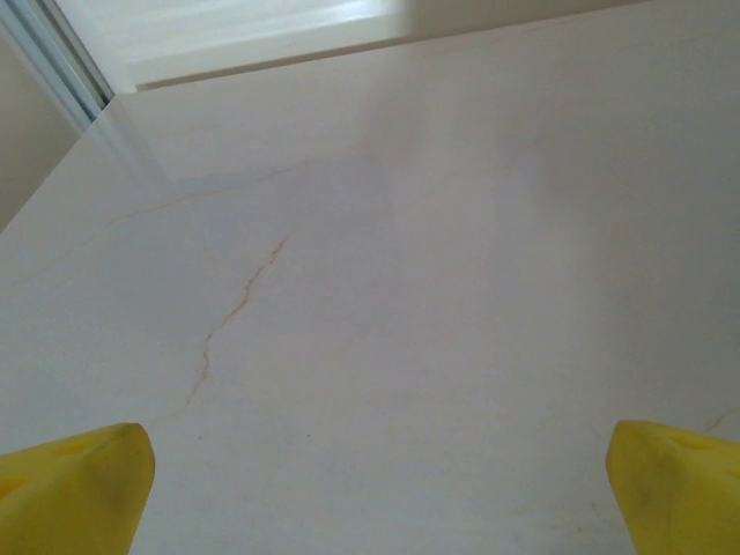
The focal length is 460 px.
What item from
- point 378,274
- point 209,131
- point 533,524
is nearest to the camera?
point 533,524

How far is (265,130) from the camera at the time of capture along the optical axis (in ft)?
1.09

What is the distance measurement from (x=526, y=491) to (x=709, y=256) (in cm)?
12.6

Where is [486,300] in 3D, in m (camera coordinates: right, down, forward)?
(0.049, 0.010, 0.194)

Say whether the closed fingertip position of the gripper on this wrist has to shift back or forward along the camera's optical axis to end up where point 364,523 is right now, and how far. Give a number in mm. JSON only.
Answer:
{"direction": "forward", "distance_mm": 51}

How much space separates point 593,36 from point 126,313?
364 mm

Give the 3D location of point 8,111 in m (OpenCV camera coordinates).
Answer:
(-0.299, -0.136, 0.372)

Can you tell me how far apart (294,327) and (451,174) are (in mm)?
124

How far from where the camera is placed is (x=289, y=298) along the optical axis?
8.57 inches

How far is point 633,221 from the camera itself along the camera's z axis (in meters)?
0.21

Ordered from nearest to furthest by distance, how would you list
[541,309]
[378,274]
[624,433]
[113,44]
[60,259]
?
1. [624,433]
2. [541,309]
3. [378,274]
4. [60,259]
5. [113,44]

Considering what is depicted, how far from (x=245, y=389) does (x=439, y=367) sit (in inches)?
3.18

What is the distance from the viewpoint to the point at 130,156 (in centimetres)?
35.0

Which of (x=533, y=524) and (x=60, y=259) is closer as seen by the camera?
(x=533, y=524)

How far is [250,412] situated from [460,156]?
0.18 meters

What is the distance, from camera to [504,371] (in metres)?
0.17

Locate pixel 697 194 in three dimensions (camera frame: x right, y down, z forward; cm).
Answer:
(15.1, -3.8, 20.8)

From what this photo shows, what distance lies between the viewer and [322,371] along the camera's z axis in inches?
7.37

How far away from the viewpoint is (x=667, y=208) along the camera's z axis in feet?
0.68

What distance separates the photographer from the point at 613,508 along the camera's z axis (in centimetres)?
13.4

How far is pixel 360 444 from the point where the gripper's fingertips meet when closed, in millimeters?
74

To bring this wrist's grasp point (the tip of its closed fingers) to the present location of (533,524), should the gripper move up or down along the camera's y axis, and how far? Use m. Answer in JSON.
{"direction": "down", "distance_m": 0.039}

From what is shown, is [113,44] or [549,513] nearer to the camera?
[549,513]

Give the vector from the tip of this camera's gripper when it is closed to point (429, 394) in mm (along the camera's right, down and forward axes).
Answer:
(21, 9, 77)

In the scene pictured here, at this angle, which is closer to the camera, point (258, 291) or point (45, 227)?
point (258, 291)

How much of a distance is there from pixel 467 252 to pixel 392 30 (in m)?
0.28

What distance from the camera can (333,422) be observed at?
0.17 meters
